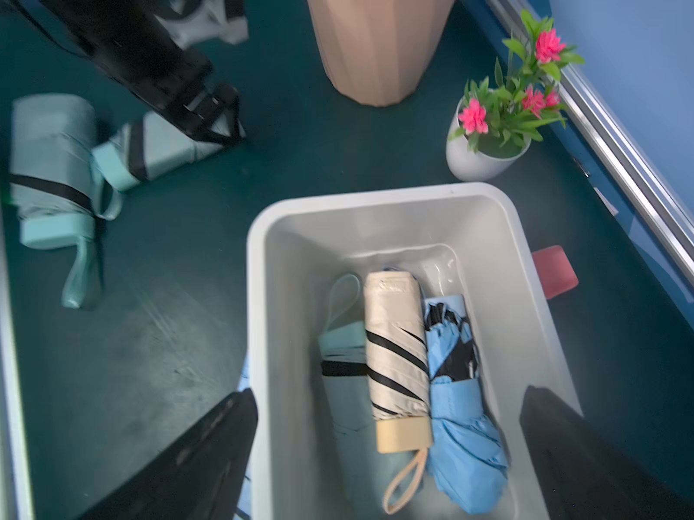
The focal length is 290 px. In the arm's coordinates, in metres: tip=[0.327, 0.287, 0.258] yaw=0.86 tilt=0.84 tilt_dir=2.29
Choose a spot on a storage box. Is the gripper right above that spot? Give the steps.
Storage box: at (441, 232)
Spot straight below the gripper: (357, 383)
Offset right in the image ~ 0.078 m
Offset up in the image ~ 0.137 m
Image right, in the arm's axes = (cos(yaw), sin(yaw)) = (cos(0.86), sin(0.86)) = (0.652, 0.758)
Image up, in the arm's axes = (-sin(yaw), cos(yaw)) = (-0.758, 0.652)
Move = offset right * image right + offset up * image up = 0.078 * (0.652, 0.758) + 0.137 * (-0.758, 0.652) = (-0.053, 0.148) m
Target = tip + move = (0.327, 0.287) + (-0.053, 0.148) = (0.274, 0.435) m
Distance to move = sqrt((-0.053)**2 + 0.148**2) = 0.157 m
Lined up (within 0.02 m)? 0.157 >= 0.02, so no
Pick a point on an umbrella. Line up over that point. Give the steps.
Umbrella: at (467, 459)
Spot straight below the gripper: (357, 383)
Offset right in the image ~ 0.096 m
Offset up in the image ~ -0.055 m
Image right, in the arm's axes = (cos(yaw), sin(yaw)) = (cos(0.86), sin(0.86)) = (0.652, 0.758)
Image up, in the arm's axes = (-sin(yaw), cos(yaw)) = (-0.758, 0.652)
Move = offset right * image right + offset up * image up = 0.096 * (0.652, 0.758) + (-0.055) * (-0.758, 0.652) = (0.104, 0.037) m
Target = tip + move = (0.327, 0.287) + (0.104, 0.037) = (0.431, 0.324) m
Distance to move = sqrt(0.104**2 + 0.037**2) = 0.110 m
Lined up to begin with (within 0.02 m)? 0.110 >= 0.02, so no
